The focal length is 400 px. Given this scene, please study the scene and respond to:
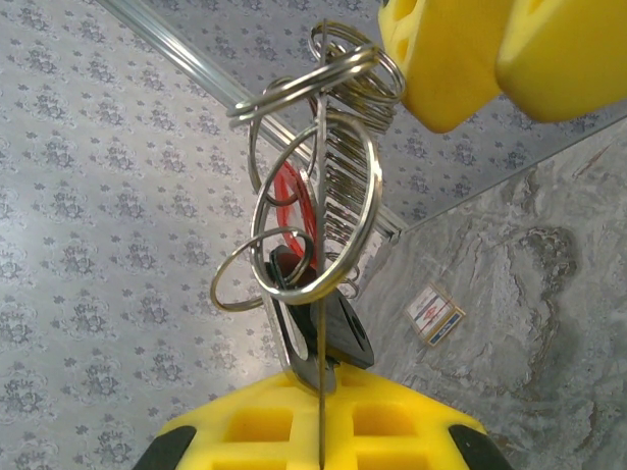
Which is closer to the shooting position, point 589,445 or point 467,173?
point 589,445

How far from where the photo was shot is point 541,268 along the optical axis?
430mm

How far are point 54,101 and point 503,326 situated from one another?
73.2 centimetres

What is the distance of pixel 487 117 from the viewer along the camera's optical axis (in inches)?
25.48

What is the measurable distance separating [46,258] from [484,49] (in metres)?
0.63

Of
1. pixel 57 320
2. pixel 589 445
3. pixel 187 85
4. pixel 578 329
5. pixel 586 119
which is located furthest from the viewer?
pixel 187 85

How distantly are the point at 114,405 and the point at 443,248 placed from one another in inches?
20.72

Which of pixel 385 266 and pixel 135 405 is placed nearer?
pixel 135 405

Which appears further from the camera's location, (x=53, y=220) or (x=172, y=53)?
(x=172, y=53)

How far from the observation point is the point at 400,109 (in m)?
0.70

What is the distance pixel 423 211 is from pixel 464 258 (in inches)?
12.02

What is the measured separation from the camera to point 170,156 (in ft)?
2.34

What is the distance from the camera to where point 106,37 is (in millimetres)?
735

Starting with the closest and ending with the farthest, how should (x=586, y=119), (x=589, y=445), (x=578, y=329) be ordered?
1. (x=589, y=445)
2. (x=578, y=329)
3. (x=586, y=119)

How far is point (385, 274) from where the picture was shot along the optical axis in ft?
2.40

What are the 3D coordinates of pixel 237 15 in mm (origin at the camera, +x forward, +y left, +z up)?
(690, 133, 381)

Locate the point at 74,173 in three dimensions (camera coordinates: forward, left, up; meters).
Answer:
(0.620, 0.373, 0.095)

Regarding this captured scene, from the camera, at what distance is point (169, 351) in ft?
1.96

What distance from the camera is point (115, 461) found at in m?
0.52

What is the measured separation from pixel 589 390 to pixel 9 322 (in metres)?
0.64

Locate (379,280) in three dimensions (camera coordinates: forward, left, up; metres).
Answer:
(0.739, -0.122, -0.085)

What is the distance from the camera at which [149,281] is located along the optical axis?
0.62 m

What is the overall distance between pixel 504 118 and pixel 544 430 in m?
0.48
